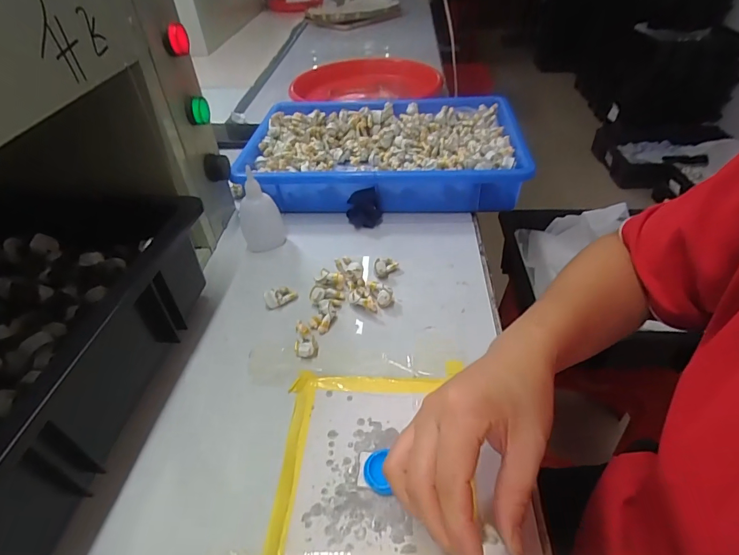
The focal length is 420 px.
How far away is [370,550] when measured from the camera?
0.26 metres

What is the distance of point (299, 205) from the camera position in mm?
542

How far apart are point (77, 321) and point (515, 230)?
27.48 inches

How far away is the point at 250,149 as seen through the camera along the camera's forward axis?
23.28 inches

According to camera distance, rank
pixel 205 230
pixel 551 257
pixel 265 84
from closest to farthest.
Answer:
pixel 205 230 < pixel 551 257 < pixel 265 84

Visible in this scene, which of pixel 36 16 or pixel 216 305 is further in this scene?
pixel 216 305

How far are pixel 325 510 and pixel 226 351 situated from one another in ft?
0.56

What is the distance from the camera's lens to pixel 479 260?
467 millimetres

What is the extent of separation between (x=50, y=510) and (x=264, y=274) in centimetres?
26.4

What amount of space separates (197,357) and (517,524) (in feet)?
0.95

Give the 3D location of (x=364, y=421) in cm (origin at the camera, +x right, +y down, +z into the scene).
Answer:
(-0.3, 11.1, 32.3)

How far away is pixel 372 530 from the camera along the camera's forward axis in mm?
266

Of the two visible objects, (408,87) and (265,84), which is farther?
(265,84)

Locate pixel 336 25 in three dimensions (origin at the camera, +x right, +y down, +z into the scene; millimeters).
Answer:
(-100, -767, 1282)

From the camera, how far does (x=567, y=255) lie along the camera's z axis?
2.529 ft

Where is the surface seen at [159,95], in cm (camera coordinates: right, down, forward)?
(-19.4, -16.7, 38.8)

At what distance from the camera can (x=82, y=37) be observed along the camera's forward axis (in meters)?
0.29

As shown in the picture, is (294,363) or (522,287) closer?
(294,363)

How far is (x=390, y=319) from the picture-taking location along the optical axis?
1.326 feet

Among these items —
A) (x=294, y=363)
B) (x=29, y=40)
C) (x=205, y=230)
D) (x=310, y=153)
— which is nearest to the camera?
(x=29, y=40)

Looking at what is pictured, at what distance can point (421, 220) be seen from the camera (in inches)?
20.82

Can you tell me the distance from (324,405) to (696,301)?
11.20 inches

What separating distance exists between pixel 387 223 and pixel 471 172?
0.12 metres
